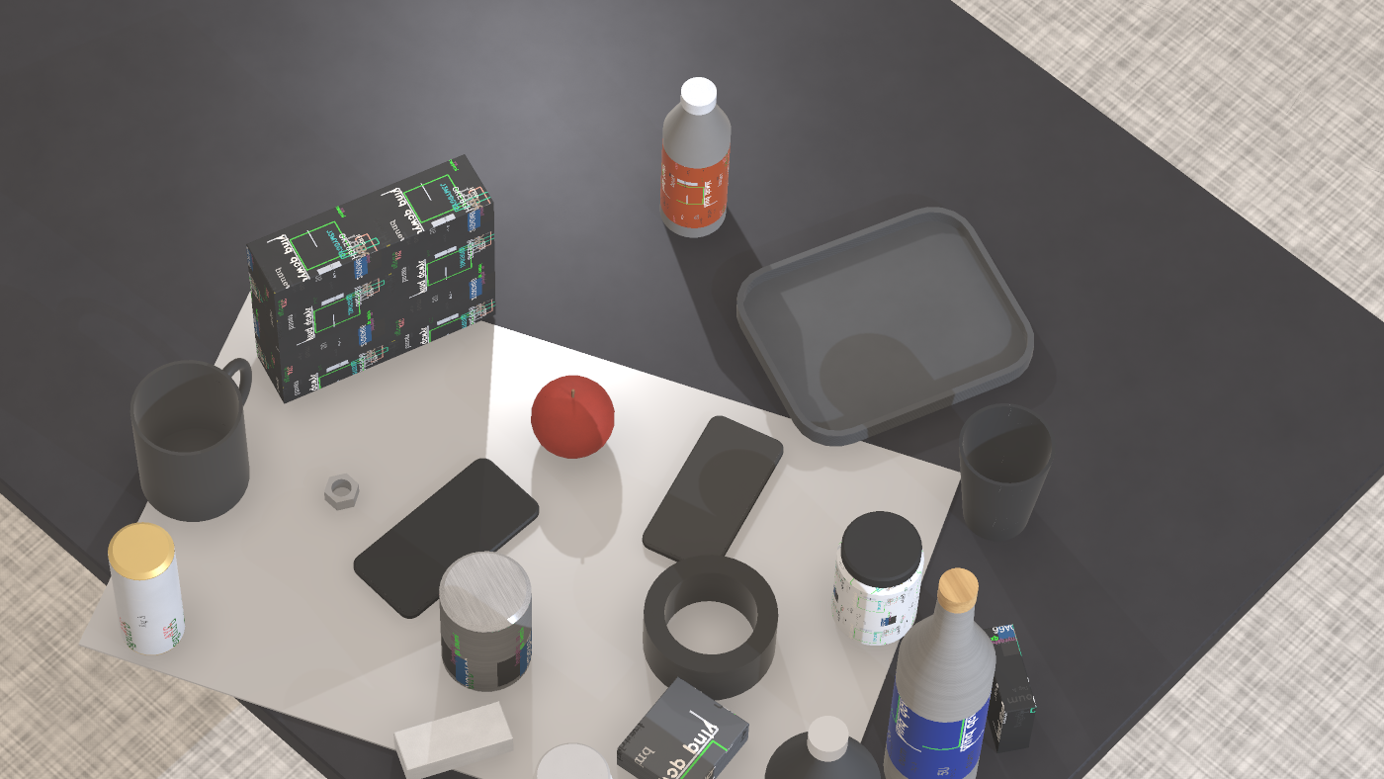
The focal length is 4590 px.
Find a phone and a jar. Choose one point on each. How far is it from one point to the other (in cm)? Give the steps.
Phone: at (713, 491), depth ≈ 384.3 cm
Jar: at (877, 578), depth ≈ 368.7 cm
Gap in the image plane ≈ 14.7 cm
Depth gap = 384.3 − 368.7 = 15.6 cm
Total distance = √(gap in the image plane² + depth gap²) = √(14.7² + 15.6²) = 21.4 cm
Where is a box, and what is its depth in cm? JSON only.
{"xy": [683, 736], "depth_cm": 369.7}
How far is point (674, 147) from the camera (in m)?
3.886
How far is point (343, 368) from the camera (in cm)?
388.6
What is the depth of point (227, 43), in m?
4.085
